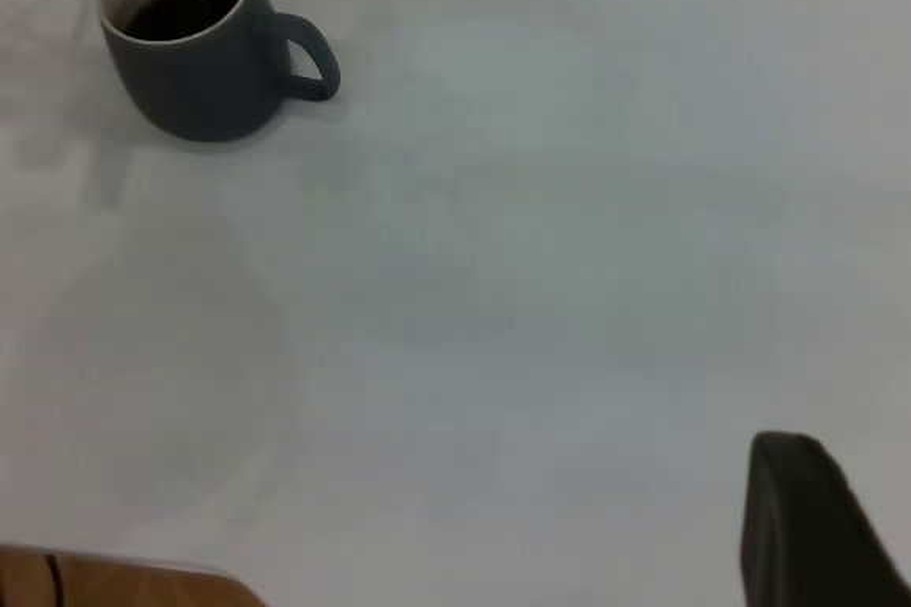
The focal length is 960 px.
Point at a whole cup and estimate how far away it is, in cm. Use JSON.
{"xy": [208, 85], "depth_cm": 53.8}
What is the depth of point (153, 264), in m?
0.55
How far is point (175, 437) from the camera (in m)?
0.50
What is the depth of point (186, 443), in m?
0.50
